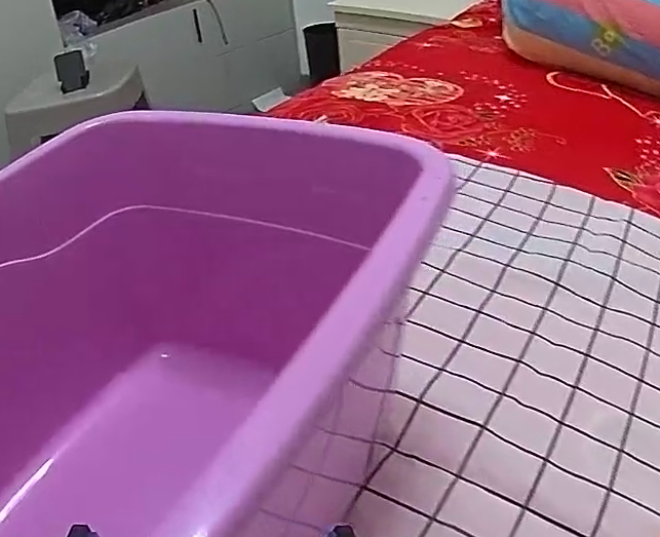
* **depth of the pink checked sheet at [619, 421] (metres):** 0.41
* **further back: the point at [254, 415] or the point at [409, 347]:** point at [409, 347]
* **the pink checked sheet at [619, 421] to the point at [254, 415] straight line (metres):** 0.34
* **distance between the point at [339, 409] and the point at [221, 404] (metres):** 0.20
* **farther-by the point at [542, 302] vs the point at [221, 404] (metres):** 0.09
* **depth of the point at [339, 409] (metres):** 0.25
* **real distance the point at [542, 302] to the point at [84, 429] (metres):** 0.38
